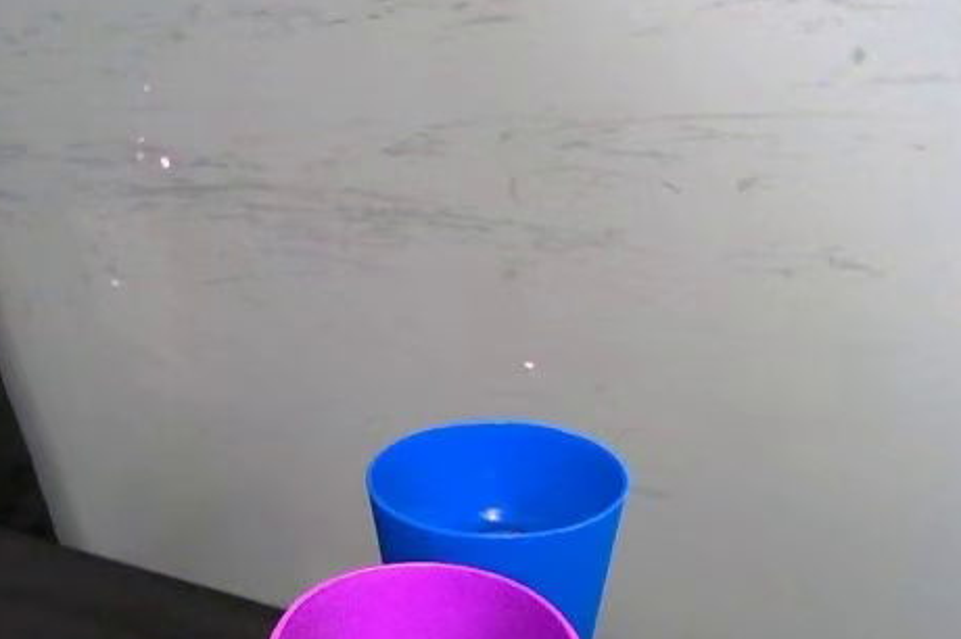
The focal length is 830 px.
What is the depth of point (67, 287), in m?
0.808
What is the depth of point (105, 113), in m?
0.698
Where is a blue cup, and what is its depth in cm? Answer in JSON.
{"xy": [521, 500], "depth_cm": 22.9}
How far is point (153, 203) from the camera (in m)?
0.713
